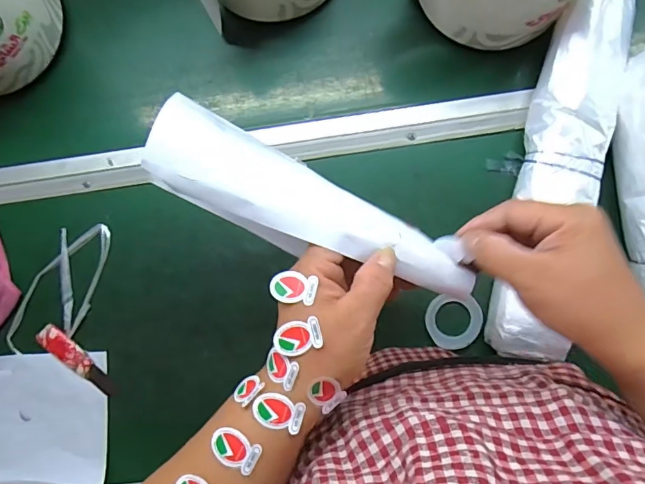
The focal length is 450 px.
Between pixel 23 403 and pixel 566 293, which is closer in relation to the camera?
pixel 566 293

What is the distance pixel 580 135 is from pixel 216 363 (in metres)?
0.441

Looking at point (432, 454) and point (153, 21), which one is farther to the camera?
point (153, 21)

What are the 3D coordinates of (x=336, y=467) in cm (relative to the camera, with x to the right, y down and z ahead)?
(0.8, 13.4, 27.0)

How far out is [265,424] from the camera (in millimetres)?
265

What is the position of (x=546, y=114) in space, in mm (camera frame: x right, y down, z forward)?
(218, -124, 441)

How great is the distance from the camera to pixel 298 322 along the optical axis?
267 mm

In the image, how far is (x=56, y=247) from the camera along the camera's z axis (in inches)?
20.09

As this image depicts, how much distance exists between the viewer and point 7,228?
20.38 inches

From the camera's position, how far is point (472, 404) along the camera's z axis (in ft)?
0.953

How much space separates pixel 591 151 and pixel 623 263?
219mm

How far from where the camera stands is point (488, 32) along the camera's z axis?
1.477 ft

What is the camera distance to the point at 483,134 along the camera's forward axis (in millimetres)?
479

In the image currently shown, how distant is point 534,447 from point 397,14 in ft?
1.452

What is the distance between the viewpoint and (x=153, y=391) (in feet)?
1.644

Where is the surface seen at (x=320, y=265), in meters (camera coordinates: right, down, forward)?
(-0.001, 0.014, 0.278)

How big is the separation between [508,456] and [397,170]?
312mm

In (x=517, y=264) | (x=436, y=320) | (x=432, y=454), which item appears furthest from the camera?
(x=436, y=320)

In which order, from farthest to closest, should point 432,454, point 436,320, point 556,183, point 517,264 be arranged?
point 436,320
point 556,183
point 517,264
point 432,454

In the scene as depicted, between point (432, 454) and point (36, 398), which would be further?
point (36, 398)

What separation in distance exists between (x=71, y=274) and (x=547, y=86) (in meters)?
0.538

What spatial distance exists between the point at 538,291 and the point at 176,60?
44.3 centimetres

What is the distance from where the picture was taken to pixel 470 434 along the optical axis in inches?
9.67
